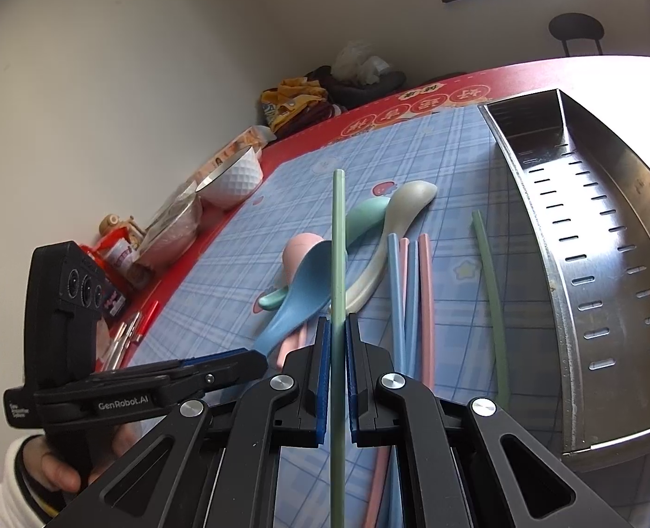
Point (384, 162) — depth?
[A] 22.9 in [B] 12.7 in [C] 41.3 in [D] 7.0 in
[B]
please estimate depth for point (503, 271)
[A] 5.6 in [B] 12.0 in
[A]
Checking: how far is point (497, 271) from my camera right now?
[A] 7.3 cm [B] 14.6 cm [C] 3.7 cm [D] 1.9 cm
[B]
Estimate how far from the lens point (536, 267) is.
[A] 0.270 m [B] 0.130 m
[B]
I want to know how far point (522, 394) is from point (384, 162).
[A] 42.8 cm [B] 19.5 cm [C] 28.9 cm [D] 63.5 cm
[C]
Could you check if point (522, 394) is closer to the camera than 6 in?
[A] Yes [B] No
[A]
